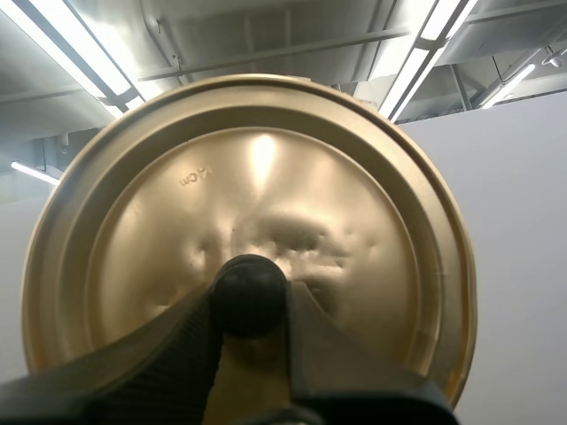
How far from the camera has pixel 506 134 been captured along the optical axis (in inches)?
16.40

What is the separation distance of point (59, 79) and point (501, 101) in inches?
157.67

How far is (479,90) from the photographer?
3.810m

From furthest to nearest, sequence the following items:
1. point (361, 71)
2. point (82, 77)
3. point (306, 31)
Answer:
point (361, 71) > point (306, 31) > point (82, 77)

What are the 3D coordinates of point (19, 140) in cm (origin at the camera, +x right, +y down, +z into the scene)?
(-207.4, -54.8, 262.0)

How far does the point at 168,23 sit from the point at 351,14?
100.1 cm

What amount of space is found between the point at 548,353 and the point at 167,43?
2.114 meters

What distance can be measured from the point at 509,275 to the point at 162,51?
2108 millimetres

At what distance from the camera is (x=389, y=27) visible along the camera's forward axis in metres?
2.096

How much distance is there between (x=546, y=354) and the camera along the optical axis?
347 mm

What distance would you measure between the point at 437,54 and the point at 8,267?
2.434 meters

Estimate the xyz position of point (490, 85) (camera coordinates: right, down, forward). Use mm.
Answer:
(2166, -1365, 3686)

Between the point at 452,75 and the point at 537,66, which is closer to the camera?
the point at 537,66

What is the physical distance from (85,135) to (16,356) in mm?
3070

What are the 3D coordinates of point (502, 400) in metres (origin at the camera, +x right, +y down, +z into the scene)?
(0.207, 0.184, 0.331)

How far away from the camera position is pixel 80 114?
2.411 metres

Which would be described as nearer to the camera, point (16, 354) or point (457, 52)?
point (16, 354)

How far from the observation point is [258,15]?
71.85 inches

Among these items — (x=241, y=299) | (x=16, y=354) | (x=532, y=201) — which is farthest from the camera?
(x=532, y=201)

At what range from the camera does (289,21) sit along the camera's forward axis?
6.263 ft

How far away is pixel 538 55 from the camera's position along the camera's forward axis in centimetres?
299.0

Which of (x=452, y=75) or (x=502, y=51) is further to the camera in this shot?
(x=452, y=75)

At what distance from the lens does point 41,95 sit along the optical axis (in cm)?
213.7
